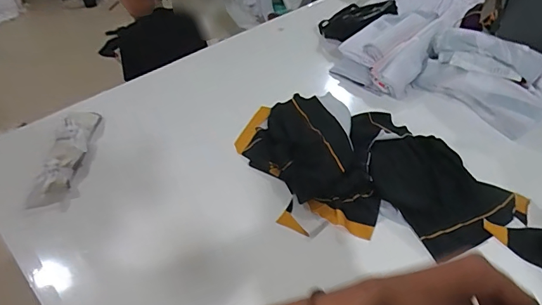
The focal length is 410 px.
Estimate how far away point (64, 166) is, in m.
0.931
